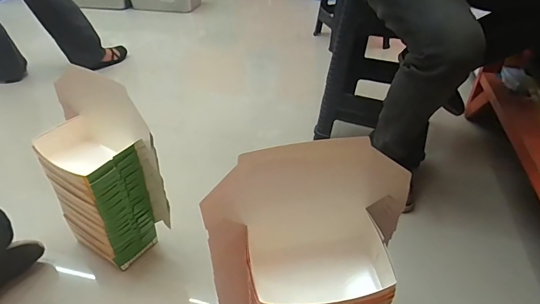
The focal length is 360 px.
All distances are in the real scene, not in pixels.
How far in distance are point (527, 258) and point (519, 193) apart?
10.00 inches

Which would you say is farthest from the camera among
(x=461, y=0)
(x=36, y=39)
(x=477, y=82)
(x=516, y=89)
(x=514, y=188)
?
(x=36, y=39)

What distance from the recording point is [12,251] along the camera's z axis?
2.531ft

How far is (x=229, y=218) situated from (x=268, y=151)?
114 millimetres

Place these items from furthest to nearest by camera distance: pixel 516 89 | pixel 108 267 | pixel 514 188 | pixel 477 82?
1. pixel 477 82
2. pixel 516 89
3. pixel 514 188
4. pixel 108 267

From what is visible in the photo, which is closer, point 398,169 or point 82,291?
point 398,169

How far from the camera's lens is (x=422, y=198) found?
3.214 ft

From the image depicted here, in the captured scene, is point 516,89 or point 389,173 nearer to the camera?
point 389,173

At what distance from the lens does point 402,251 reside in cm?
97.1

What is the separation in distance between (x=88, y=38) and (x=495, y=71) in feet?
5.675

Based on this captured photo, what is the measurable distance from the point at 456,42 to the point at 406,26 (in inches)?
4.43

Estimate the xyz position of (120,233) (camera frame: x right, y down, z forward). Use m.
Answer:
(-0.325, 0.176, 0.777)

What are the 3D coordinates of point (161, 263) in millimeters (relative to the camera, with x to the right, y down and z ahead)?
(-259, 267, 854)

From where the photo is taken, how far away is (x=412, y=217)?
98.0cm

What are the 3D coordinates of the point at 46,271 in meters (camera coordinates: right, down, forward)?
(-0.529, 0.284, 0.848)

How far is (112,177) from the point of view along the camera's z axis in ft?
2.298

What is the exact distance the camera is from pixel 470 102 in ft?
4.360

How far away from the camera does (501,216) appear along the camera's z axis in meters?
1.074

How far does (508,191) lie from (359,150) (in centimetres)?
84.7

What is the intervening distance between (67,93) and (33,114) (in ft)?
3.973

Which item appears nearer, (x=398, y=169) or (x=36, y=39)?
(x=398, y=169)

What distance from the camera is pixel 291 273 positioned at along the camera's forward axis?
51.7 cm

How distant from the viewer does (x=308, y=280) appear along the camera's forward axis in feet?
1.705
